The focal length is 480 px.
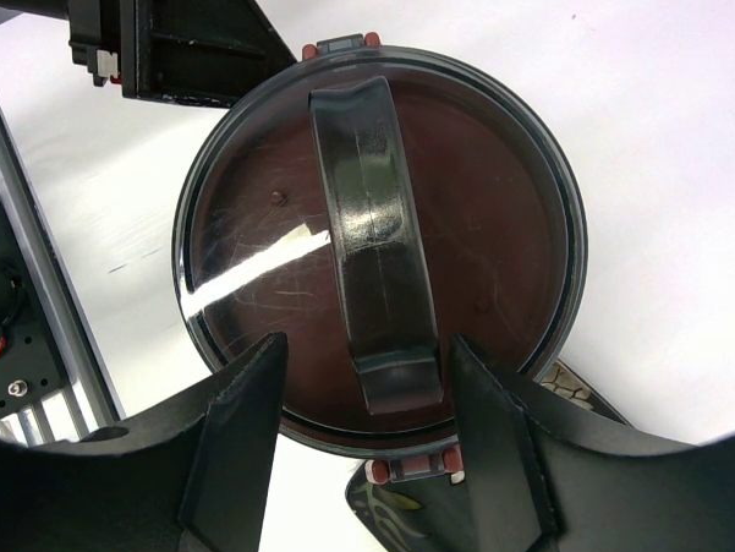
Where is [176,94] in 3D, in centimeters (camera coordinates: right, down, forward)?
(-7.6, -7.2, 19.2)

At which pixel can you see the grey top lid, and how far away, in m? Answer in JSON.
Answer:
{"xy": [500, 224], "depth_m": 0.153}

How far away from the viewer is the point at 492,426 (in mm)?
95

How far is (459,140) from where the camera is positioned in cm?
15.7

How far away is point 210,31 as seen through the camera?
19.2 centimetres

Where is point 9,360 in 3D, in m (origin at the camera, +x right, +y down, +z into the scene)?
(-0.306, 0.072, 0.406)

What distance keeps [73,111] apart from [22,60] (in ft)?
0.25

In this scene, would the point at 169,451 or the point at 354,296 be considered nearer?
the point at 169,451

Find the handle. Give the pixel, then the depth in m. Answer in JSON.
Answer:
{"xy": [376, 249], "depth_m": 0.120}

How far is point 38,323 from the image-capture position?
16.07 inches

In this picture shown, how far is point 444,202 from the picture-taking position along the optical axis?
0.15 m

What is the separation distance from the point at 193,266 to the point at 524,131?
0.379 feet

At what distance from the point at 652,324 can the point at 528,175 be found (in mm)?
299

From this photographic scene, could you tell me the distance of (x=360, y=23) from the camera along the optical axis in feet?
1.44

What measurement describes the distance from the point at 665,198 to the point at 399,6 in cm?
28.9

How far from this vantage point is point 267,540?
0.38 m

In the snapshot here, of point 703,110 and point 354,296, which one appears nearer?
point 354,296

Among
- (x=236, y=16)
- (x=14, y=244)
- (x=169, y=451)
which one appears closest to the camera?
(x=169, y=451)

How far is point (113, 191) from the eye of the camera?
43.1 centimetres
